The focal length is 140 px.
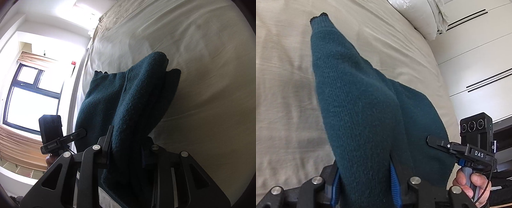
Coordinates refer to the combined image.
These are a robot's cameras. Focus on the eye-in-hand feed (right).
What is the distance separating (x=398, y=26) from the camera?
696mm

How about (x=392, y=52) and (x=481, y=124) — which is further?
(x=392, y=52)

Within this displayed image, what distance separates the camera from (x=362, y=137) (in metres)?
0.107

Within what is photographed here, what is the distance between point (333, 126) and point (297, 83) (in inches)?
4.35

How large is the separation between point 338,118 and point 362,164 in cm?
4.0

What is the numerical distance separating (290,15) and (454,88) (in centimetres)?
190.9

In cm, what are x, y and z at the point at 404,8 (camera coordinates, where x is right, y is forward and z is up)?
(17.8, 87.3, 71.5)

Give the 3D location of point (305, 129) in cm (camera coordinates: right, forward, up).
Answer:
(-9.5, 15.2, -3.0)

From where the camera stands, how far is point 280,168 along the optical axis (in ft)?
0.360

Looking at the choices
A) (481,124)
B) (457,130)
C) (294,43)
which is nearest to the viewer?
(294,43)

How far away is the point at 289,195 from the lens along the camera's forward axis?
6.0 centimetres

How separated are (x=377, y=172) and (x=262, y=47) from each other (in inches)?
9.00

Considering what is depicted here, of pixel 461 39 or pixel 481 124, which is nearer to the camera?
pixel 481 124

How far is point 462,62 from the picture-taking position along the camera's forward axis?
1.667 meters

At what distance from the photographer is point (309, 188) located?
66mm

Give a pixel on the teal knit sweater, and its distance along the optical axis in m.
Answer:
(365, 114), 0.116 m

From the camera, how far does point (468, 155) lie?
0.635ft

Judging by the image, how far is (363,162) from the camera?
99 mm
